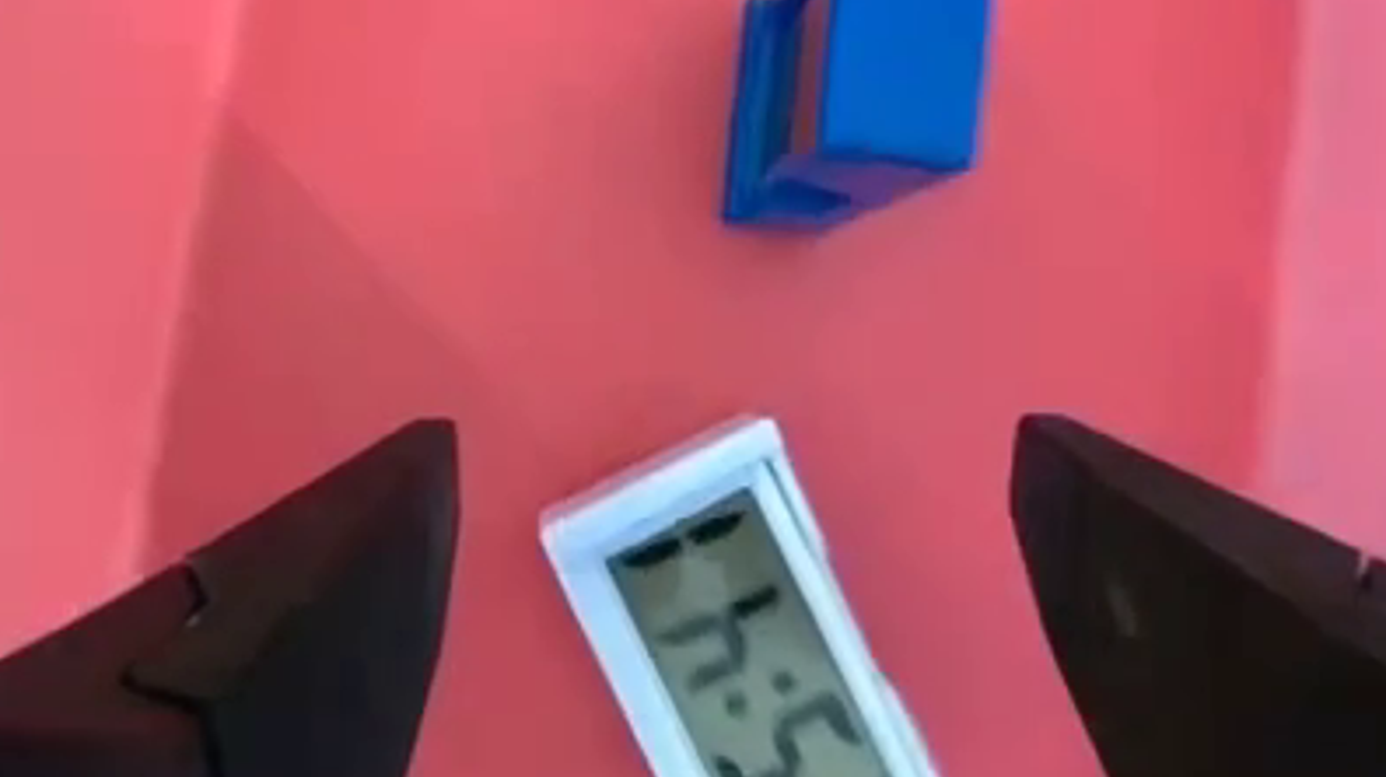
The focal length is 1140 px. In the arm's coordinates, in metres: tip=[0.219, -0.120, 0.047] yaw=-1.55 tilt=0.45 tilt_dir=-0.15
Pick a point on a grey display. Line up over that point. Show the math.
Grey display: at (754, 670)
Spot straight below the gripper: (694, 440)
Offset right in the picture ≈ 0.008 m
Offset up in the picture ≈ -0.030 m
Picture right, in the arm's axes = (cos(yaw), sin(yaw)) = (cos(-1.55), sin(-1.55)) = (0.021, -1.000)
Picture up, in the arm's axes = (-sin(yaw), cos(yaw)) = (1.000, 0.021)
Move = offset right × picture right + offset up × picture up = 0.008 × (0.021, -1.000) + (-0.030) × (1.000, 0.021) = (-0.030, -0.009) m
Goal = tip + move = (0.219, -0.120) + (-0.030, -0.009) = (0.189, -0.129) m
Length of the move = √((-0.030)² + (-0.009)²) = 0.031 m
Already lined up (within 0.02 m)? 0.031 ≥ 0.02, so no
